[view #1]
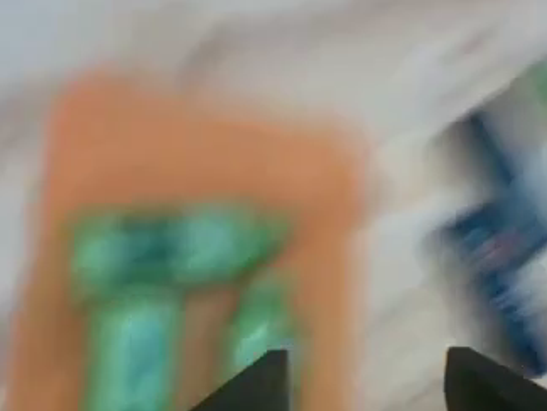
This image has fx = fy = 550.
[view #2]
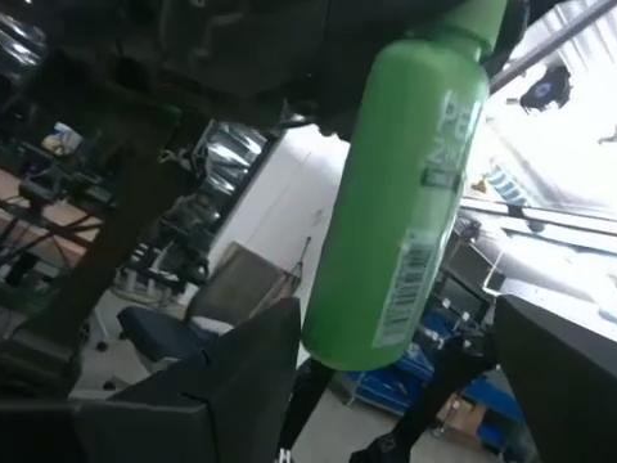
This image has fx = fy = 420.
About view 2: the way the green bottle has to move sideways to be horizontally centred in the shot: left.
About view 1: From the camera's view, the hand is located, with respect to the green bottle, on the right.
